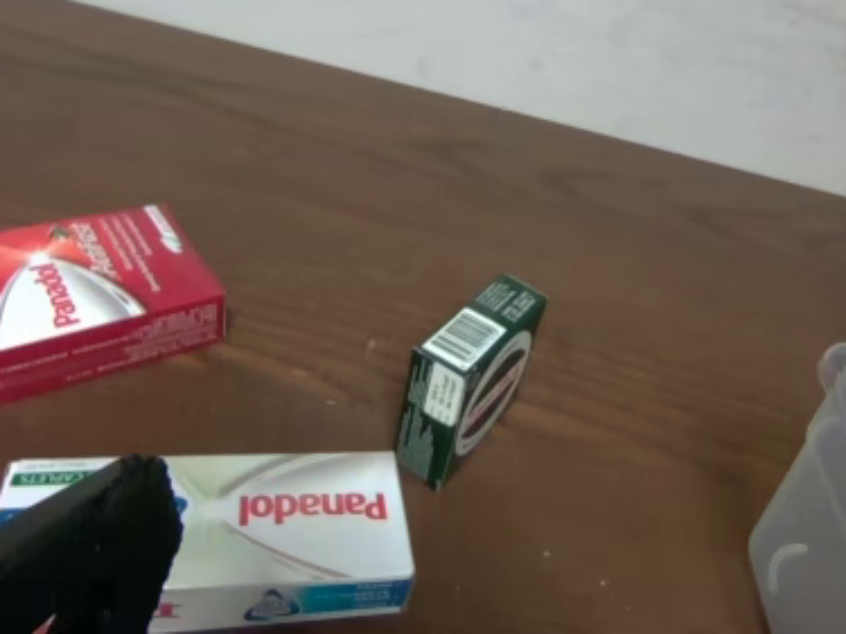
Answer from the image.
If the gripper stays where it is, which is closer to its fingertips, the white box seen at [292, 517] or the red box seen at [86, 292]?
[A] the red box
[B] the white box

B

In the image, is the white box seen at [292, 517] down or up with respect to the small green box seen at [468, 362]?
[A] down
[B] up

A

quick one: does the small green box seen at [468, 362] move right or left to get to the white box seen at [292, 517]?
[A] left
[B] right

A

